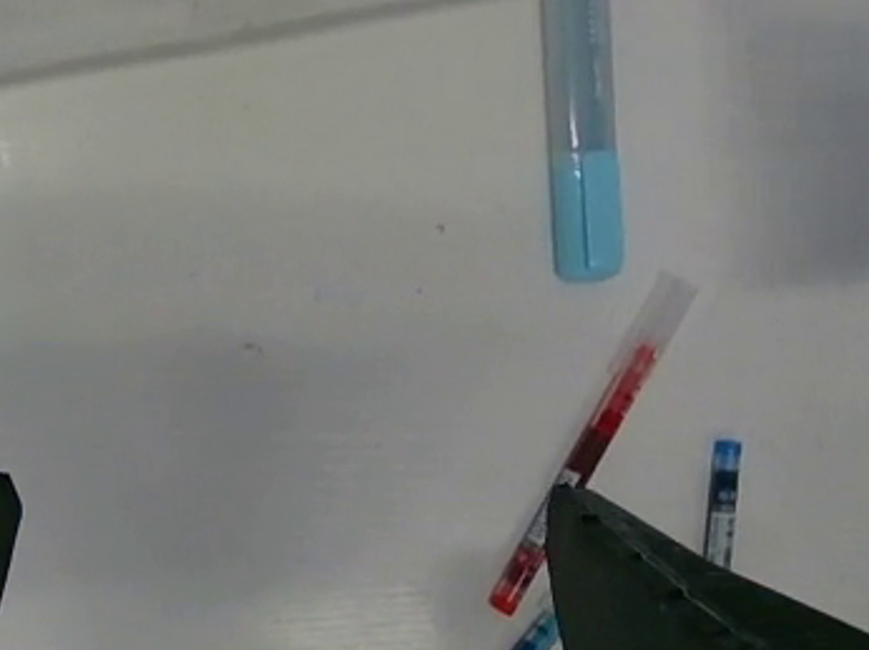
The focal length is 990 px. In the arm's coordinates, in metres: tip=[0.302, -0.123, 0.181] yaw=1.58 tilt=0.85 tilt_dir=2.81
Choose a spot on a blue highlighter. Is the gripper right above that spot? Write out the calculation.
Blue highlighter: pixel (586, 129)
Going straight down, the gripper lands at: (103, 394)
Error right in the picture ≈ 0.163 m
Error up in the picture ≈ 0.088 m
Picture right, in the arm's axes = (cos(yaw), sin(yaw)) = (cos(1.58), sin(1.58)) = (-0.009, 1.000)
Picture up, in the arm's axes = (-sin(yaw), cos(yaw)) = (-1.000, -0.009)
Move = error right · picture right + error up · picture up = 0.163 · (-0.009, 1.000) + 0.088 · (-1.000, -0.009) = (-0.089, 0.162) m
Target = tip + move = (0.302, -0.123) + (-0.089, 0.162) = (0.213, 0.039) m
Length of the move = √((-0.089)² + 0.162²) = 0.185 m
Lined up (within 0.02 m)? 0.185 ≥ 0.02, so no
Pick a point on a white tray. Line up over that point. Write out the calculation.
White tray: pixel (13, 8)
Going straight down, the gripper lands at: (103, 394)
Error right in the picture ≈ -0.028 m
Error up in the picture ≈ 0.102 m
Picture right, in the arm's axes = (cos(yaw), sin(yaw)) = (cos(1.58), sin(1.58)) = (-0.009, 1.000)
Picture up, in the arm's axes = (-sin(yaw), cos(yaw)) = (-1.000, -0.009)
Move = error right · picture right + error up · picture up = -0.028 · (-0.009, 1.000) + 0.102 · (-1.000, -0.009) = (-0.102, -0.029) m
Target = tip + move = (0.302, -0.123) + (-0.102, -0.029) = (0.200, -0.152) m
Length of the move = √((-0.102)² + (-0.029)²) = 0.106 m
Lined up before the move (within 0.02 m)? 0.106 ≥ 0.02, so no
